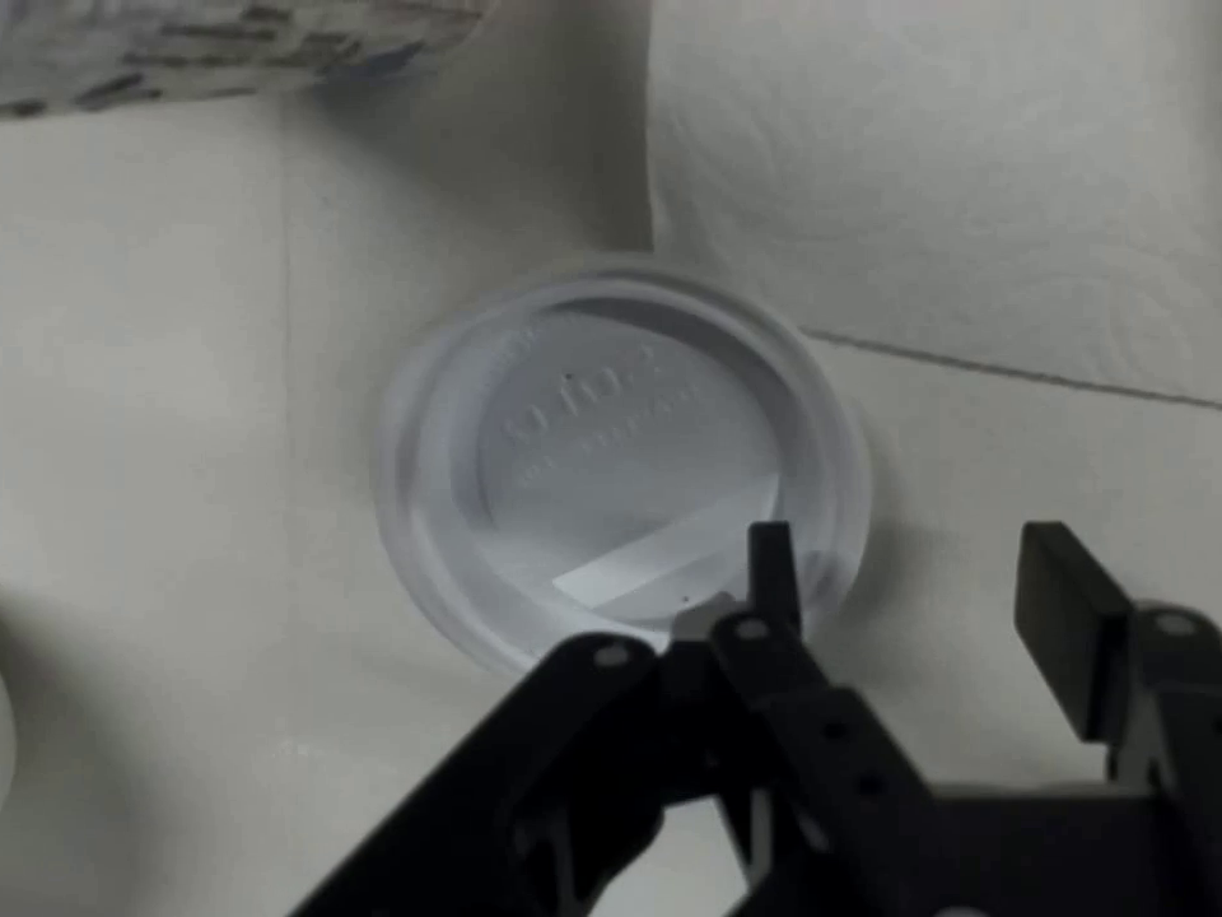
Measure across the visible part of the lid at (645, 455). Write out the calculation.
Real size ≈ 9.5 cm
Opposite edges: (376, 491), (857, 427)
Size in pixels = sqrt((857 - 376)^2 + (491 - 427)^2) = 485 px
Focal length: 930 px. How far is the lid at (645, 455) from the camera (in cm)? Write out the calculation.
Distance = focal length * real size / size in pixels = 930 * 9.5 / 485 = 18.2 cm
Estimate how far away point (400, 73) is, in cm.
17.6
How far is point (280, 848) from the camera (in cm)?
25.9
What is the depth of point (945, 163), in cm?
16.2
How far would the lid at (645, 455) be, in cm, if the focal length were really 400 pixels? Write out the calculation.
Distance = focal length * real size / size in pixels = 400 * 9.5 / 485 = 7.8 cm
